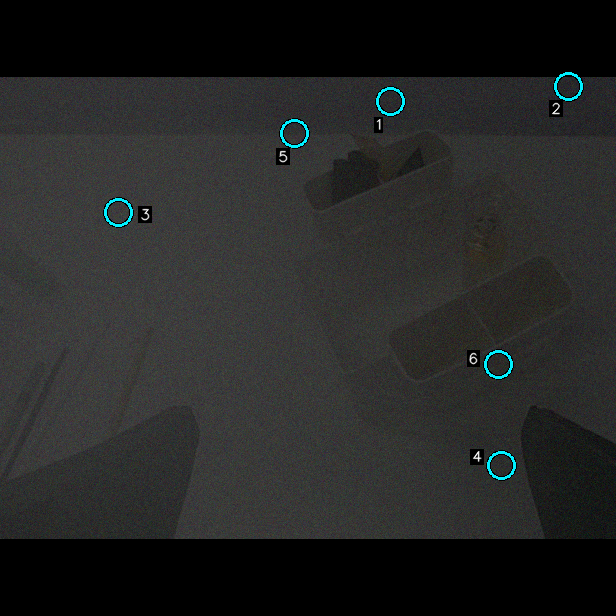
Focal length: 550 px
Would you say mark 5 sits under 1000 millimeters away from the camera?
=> Yes
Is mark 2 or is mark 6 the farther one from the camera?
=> Mark 2
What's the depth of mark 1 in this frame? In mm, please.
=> 657 millimeters
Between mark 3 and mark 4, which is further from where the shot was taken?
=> Mark 3
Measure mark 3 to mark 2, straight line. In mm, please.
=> 533 millimeters
